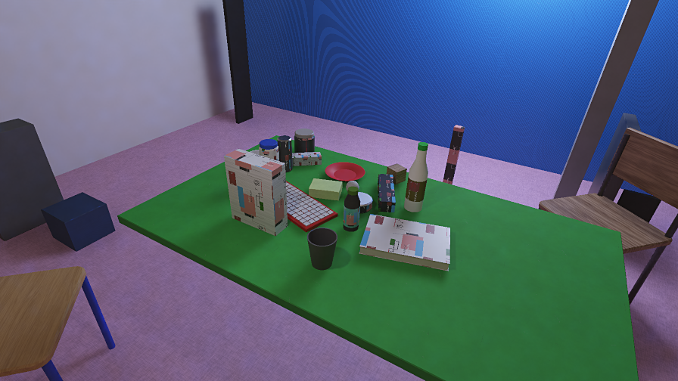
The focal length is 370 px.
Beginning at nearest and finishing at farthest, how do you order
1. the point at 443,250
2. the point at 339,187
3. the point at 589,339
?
1. the point at 589,339
2. the point at 443,250
3. the point at 339,187

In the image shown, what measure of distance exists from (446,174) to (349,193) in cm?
186.9

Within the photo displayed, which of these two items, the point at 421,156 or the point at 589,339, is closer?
the point at 589,339

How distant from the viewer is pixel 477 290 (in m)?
0.940

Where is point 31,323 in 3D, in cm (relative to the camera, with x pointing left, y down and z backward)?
(100.2, 43.2, -122.0)

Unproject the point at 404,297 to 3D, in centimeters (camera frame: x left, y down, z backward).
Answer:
(-15.9, 26.1, -91.2)

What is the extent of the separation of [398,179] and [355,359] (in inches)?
33.51

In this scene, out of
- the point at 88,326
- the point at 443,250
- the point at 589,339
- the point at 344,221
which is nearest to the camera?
the point at 589,339

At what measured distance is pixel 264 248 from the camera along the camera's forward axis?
1.050 meters

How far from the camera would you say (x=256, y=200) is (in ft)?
3.509

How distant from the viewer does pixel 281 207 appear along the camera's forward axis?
107.8cm

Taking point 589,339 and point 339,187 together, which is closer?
point 589,339

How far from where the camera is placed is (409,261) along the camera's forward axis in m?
1.016

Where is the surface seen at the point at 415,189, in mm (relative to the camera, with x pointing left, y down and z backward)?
(-244, -4, -1190)

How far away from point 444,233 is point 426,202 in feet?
0.689

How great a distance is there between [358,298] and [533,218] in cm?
69.5

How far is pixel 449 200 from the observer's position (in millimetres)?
1304

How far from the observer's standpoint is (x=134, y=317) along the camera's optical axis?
1.814 metres

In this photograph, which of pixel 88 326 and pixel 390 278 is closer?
pixel 390 278

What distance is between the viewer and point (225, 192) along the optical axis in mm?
1297

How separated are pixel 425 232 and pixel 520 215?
1.230 ft

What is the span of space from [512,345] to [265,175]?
709 millimetres

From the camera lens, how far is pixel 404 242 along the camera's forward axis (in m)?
1.055
